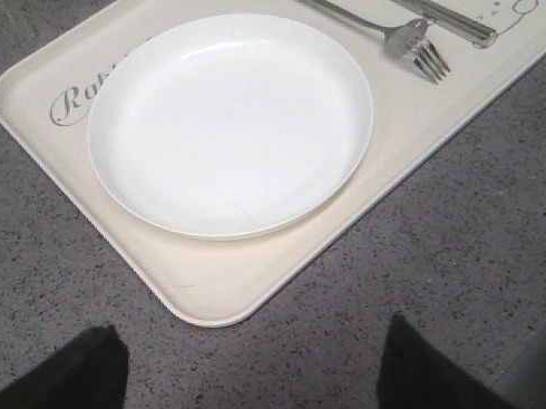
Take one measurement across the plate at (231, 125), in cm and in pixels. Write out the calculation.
Actual span ≈ 18.3 cm
Edge pixels: (91, 154), (372, 98)
Span in the image = √((372 - 91)² + (154 - 98)²) = 287 px
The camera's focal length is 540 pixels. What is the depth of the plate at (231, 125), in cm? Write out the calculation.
Depth = focal length · actual span / span in the image = 540 · 18.3 / 287 = 34.4 cm
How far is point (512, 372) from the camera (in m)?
0.276
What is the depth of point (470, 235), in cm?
31.5
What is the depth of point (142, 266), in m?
0.322
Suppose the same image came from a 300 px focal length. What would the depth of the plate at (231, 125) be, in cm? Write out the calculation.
Depth = focal length · actual span / span in the image = 300 · 18.3 / 287 = 19.1 cm
